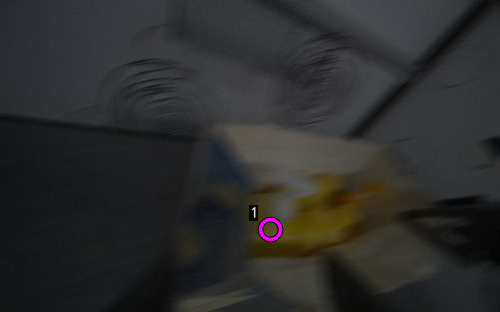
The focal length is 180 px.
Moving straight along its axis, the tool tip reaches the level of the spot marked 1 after 9.4 centimetres.
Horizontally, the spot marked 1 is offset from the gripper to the right.
